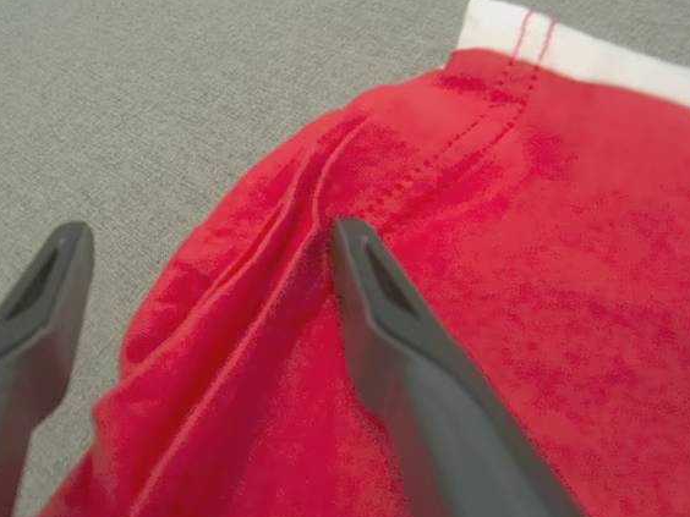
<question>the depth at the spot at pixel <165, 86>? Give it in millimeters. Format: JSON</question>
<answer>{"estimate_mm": 265}</answer>
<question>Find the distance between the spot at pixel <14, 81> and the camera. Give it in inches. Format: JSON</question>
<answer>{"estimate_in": 11.1}</answer>
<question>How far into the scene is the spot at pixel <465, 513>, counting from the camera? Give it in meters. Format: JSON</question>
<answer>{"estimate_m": 0.070}</answer>
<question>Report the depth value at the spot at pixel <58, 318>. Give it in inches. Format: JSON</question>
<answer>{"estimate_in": 3.2}</answer>
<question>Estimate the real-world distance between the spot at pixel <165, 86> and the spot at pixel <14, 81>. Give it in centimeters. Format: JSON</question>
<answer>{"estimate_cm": 9.3}</answer>
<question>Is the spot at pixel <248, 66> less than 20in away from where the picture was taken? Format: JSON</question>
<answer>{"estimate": true}</answer>
